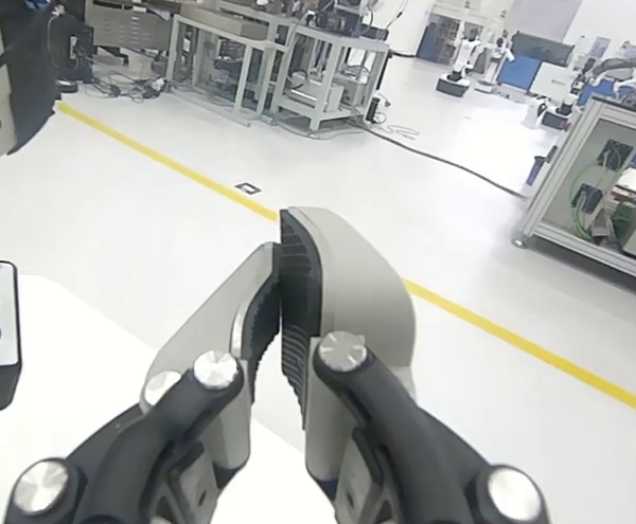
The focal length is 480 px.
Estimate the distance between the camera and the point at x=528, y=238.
approx. 3.21m
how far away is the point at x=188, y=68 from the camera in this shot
approx. 4.12m
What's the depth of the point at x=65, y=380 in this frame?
approx. 0.46m
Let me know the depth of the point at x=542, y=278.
approx. 2.77m
